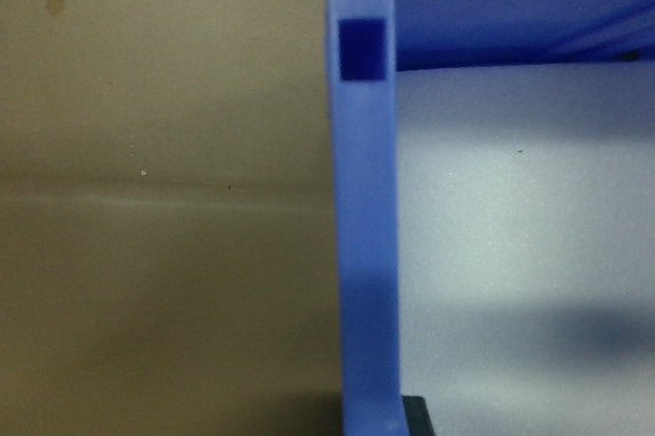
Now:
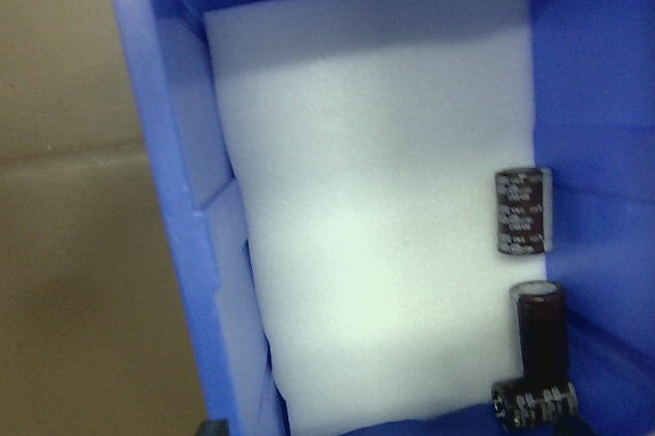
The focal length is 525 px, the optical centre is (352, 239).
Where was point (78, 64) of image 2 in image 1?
[208, 77]
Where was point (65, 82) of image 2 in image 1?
[185, 96]
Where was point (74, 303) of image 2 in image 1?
[128, 363]
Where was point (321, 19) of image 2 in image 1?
[543, 100]
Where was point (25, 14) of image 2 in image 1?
out of view
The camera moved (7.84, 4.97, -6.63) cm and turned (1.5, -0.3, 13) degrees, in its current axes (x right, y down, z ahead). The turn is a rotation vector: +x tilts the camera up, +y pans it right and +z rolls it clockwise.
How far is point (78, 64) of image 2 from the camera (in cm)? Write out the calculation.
Same point in image 1: (208, 77)
Lens distortion: small
Corrected for the turn = (208, 77) rotated by (-1.5, 0.3, -13) degrees = (181, 128)
Disparity in x = 181 - 78 = 103 px
Pixels from centre = 181 - 352 = -171 px
Depth = (focal length * move right - pixels from centre * move ahead) / disparity = (525 * 7.84 - (-171) * (-6.63)) / 103 = (4116 - 1133.73) / 103 = 2982.27 / 103 = 29.0 cm
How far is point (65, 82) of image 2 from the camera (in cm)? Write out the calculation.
Same point in image 1: (185, 96)
Lens distortion: small
Corrected for the turn = (185, 96) rotated by (-1.5, 0.3, -13) degrees = (163, 151)
Disparity in x = 163 - 65 = 98 px
Pixels from centre = 163 - 352 = -189 px
Depth = (focal length * move right - pixels from centre * move ahead) / disparity = (525 * 7.84 - (-189) * (-6.63)) / 98 = (4116 - 1253.07) / 98 = 2862.93 / 98 = 29.2 cm
